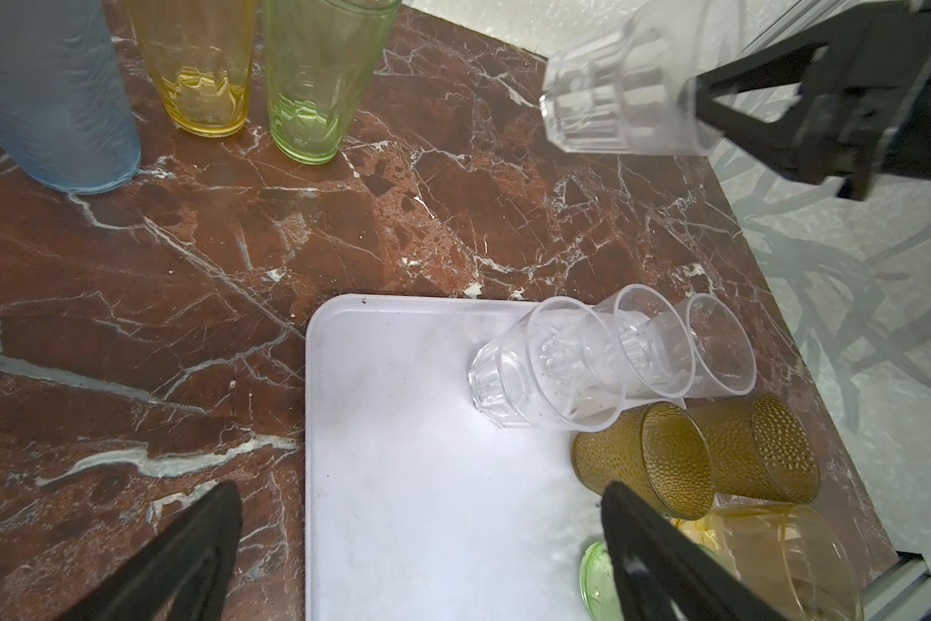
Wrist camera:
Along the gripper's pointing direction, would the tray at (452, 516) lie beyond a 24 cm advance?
No
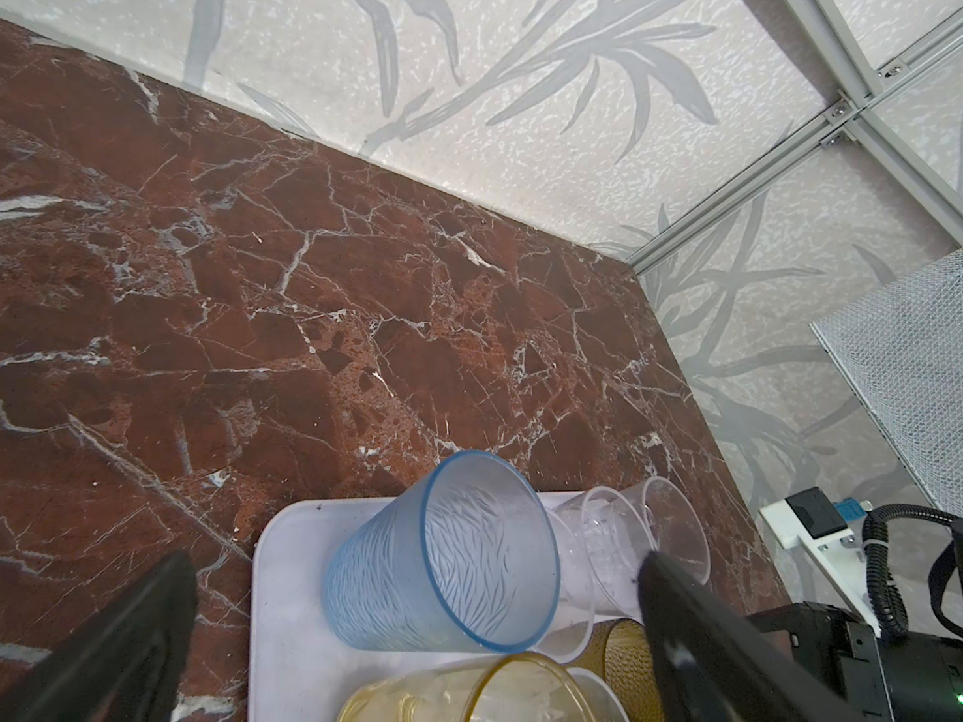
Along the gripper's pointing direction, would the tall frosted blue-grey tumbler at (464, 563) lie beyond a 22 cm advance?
No
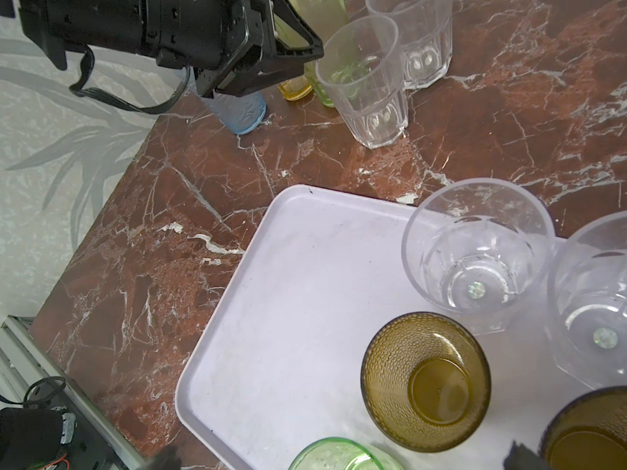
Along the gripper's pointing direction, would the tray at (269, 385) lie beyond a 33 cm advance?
No
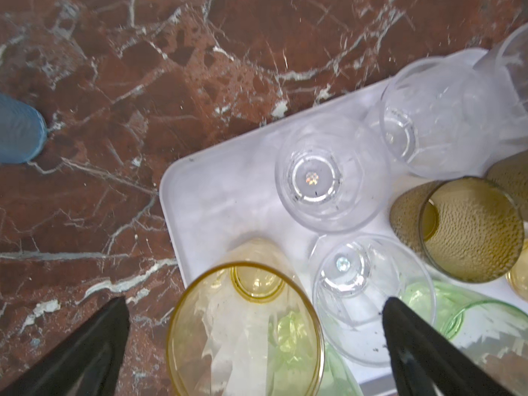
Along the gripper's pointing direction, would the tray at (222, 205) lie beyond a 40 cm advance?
No
